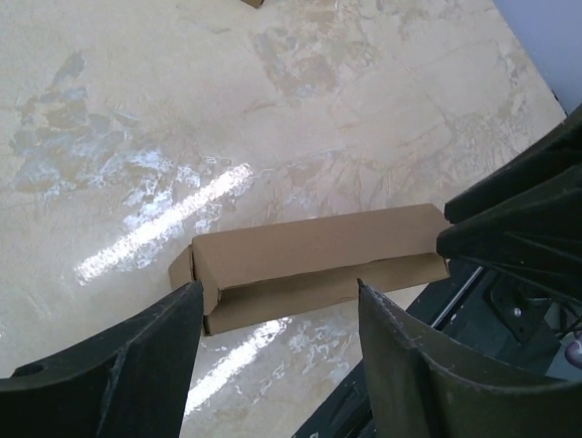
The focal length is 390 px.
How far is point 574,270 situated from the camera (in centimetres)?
17.5

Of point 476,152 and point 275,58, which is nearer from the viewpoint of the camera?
point 275,58

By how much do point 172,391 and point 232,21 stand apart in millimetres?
349

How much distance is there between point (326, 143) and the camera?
379 millimetres

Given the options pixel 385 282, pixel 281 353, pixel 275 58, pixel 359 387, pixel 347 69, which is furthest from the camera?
pixel 347 69

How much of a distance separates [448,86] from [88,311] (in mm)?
447

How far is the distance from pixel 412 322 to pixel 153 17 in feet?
1.132

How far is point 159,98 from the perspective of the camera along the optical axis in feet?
1.064

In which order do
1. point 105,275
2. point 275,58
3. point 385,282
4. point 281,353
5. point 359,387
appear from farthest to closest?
point 275,58 > point 359,387 > point 281,353 > point 105,275 > point 385,282

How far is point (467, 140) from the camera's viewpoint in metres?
0.461

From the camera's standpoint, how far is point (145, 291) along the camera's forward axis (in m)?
0.286

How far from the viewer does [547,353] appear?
16.45 inches

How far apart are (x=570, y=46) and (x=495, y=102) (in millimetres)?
170

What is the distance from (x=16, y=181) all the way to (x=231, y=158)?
6.09 inches

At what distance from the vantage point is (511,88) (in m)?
0.521

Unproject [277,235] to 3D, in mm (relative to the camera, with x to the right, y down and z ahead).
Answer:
(-7, 9, 225)

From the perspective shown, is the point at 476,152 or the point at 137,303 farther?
the point at 476,152

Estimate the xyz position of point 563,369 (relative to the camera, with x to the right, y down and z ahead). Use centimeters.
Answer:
(30.5, 16.7, 42.2)

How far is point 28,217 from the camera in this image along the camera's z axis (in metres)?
0.268

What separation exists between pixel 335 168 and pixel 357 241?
0.515 ft

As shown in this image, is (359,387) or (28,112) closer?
(28,112)

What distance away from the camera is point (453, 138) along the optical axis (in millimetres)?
452

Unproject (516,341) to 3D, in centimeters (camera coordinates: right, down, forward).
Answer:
(24.0, 13.1, 40.5)
